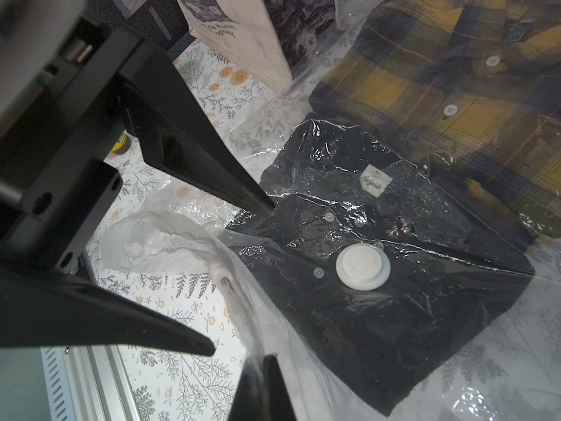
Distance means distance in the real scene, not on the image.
how far apart pixel (x=29, y=242) and pixel (x=528, y=260)
Answer: Looks like 34.2 centimeters.
how far apart pixel (x=378, y=235) and pixel (x=417, y=202)
Answer: Looks like 5.0 centimeters.
how far apart pixel (x=0, y=294) and pixel (x=219, y=28)
Answer: Looks like 52.5 centimeters.
Report the depth value at pixel (x=378, y=235).
Answer: Maybe 30.3 centimeters.
Can you tell how far pixel (x=0, y=294) is from the camera?
Answer: About 6.5 centimeters.
